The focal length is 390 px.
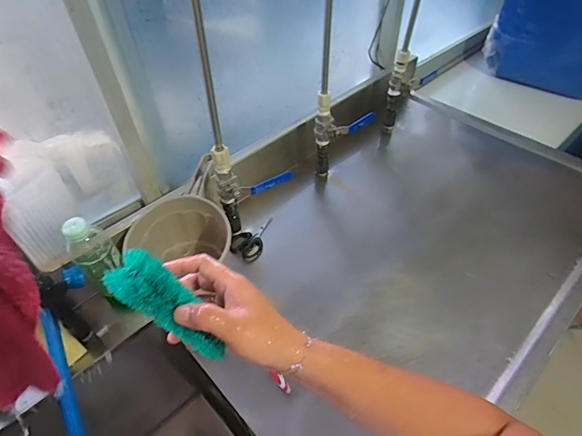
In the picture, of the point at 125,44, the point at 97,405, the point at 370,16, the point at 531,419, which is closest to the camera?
the point at 125,44

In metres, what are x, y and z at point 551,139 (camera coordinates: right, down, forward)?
(0.853, -0.256, 1.282)

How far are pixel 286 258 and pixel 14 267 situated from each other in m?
0.726

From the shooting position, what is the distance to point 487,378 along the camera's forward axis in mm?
592

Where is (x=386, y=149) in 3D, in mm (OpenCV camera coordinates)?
(248, -178, 1015)

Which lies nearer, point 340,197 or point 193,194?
point 193,194

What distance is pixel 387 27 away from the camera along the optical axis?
3.207 ft

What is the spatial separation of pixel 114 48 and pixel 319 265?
61.6 cm

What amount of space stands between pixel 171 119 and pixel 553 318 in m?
0.736

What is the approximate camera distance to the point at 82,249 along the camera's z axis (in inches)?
22.76

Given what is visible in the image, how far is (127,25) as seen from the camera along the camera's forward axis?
1.977ft

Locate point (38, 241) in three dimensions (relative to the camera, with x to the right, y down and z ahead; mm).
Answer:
(-381, 36, 591)

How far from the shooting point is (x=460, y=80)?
4.409 feet

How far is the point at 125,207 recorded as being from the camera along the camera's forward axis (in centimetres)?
81.0

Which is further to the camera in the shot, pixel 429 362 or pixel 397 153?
pixel 397 153

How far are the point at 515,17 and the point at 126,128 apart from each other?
3.549ft

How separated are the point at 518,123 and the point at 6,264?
1.459 meters

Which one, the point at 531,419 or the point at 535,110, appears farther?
the point at 531,419

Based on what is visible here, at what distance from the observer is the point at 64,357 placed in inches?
23.00

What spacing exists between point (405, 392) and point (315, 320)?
33.2cm

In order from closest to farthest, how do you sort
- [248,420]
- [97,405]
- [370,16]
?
1. [248,420]
2. [97,405]
3. [370,16]

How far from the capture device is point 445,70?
135.5 cm

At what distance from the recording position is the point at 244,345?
1.055 feet
